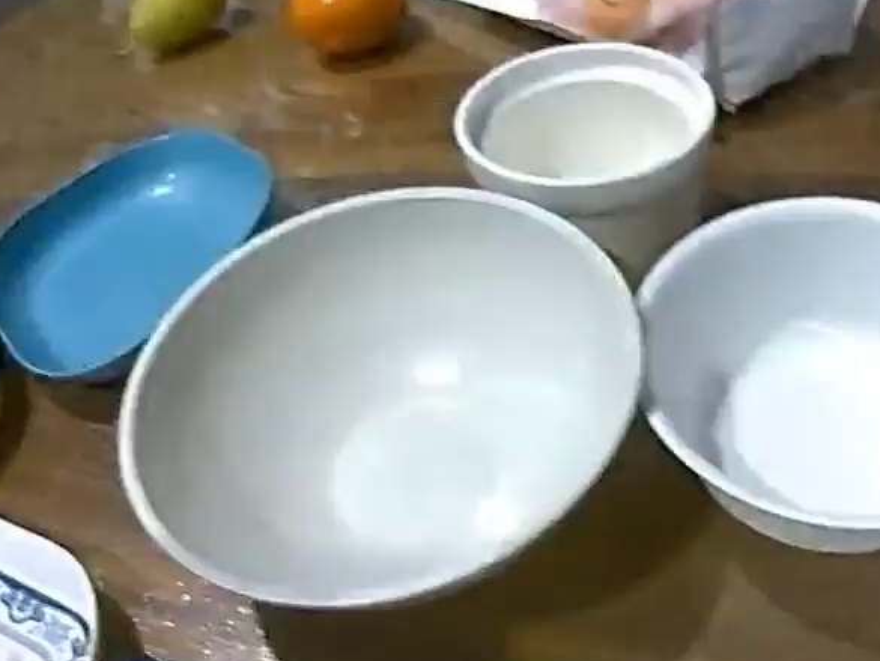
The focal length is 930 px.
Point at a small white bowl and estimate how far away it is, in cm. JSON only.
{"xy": [390, 386], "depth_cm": 29.3}
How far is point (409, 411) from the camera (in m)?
0.29
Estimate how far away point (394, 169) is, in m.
0.39
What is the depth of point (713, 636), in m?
0.24
